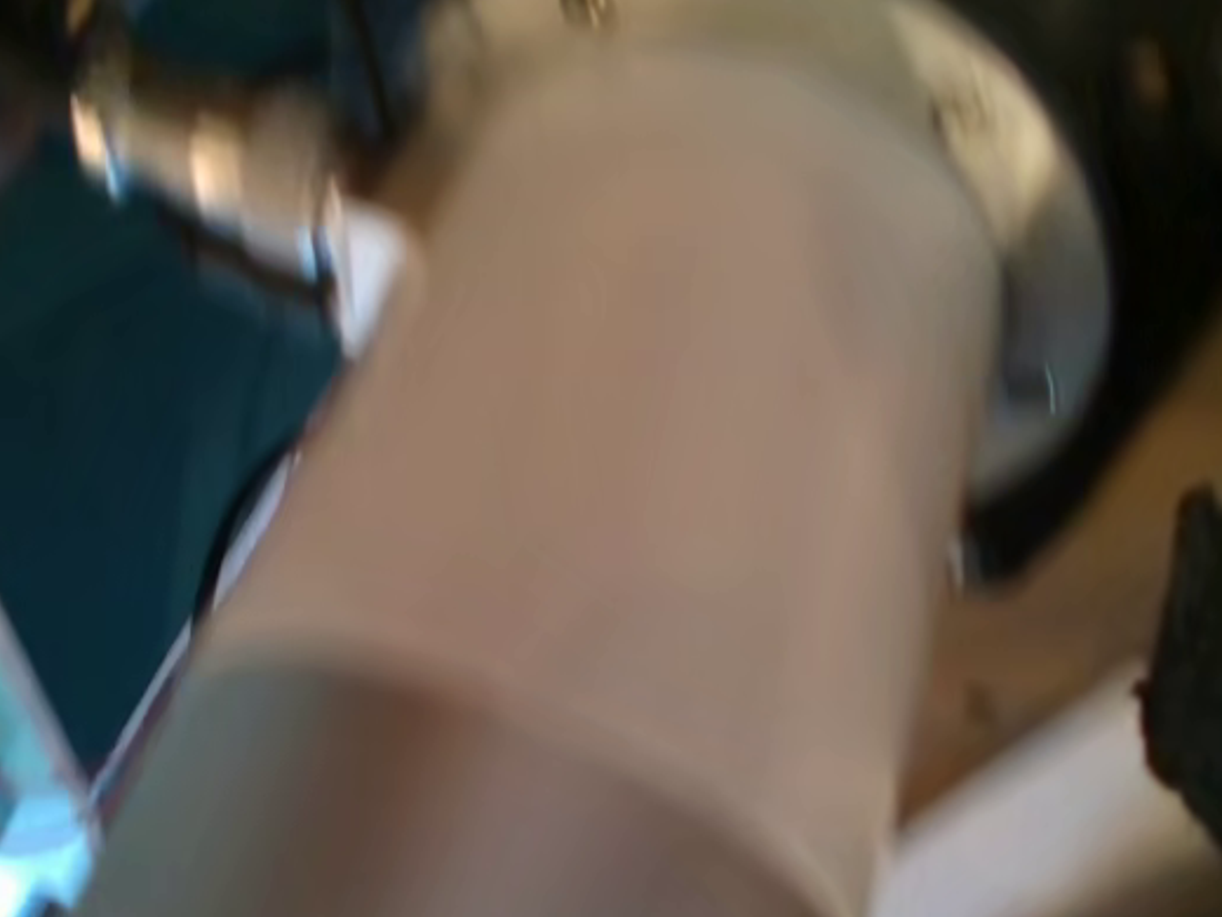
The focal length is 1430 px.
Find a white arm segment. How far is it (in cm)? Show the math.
Pixel: (670, 466)
Edge pixels: (284, 503), (892, 816)
Apparent size = √((892 − 284)² + (816 − 503)²) = 684 px
Actual size ≈ 8.0 cm
Depth = focal length × actual size ÷ apparent size = 1430 × 8.0 ÷ 684 = 16.7 cm
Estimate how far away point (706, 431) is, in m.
0.164
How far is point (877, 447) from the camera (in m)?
0.174
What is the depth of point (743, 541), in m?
0.158
